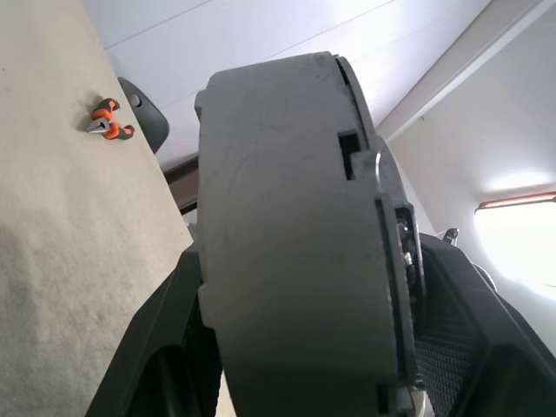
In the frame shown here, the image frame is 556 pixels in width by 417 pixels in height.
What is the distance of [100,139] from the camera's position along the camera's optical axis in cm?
37.1

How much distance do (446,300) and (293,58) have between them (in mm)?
63

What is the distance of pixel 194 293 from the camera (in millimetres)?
72

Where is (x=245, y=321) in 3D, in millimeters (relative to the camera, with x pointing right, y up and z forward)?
(-6, -20, 61)

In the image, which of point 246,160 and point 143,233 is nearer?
point 246,160

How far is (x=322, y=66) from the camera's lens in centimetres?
7.8

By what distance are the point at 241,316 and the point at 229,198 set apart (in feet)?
0.071

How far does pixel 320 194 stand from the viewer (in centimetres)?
6.3

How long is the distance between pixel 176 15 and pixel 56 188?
0.707 meters

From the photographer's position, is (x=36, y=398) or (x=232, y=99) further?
(x=36, y=398)

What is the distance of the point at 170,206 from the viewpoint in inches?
20.72

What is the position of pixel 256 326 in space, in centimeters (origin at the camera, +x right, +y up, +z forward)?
(-0.4, -2.1, 6.0)

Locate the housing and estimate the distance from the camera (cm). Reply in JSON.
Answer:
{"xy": [286, 243], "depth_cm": 6.2}

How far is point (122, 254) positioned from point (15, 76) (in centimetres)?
16.3

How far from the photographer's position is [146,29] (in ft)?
2.601

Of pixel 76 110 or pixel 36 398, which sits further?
pixel 76 110

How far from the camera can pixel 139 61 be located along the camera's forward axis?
0.867 m

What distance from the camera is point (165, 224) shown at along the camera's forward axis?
0.459 metres
